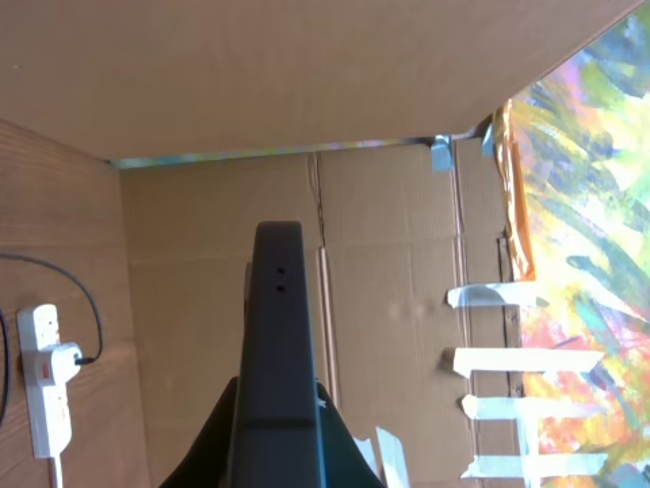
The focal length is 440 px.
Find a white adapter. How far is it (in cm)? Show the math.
Position in the image: (49, 357)
Endpoints: (44, 304), (63, 449)
Span in pixels = √((63 − 44)² + (449 − 304)²) = 146 px
Real span ≈ 20.8 cm
Distance = focal length × real span / span in pixels = 440 × 20.8 / 146 = 62.7 cm
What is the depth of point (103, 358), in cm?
82.6
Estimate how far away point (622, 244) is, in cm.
96.8
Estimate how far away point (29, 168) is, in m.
0.642
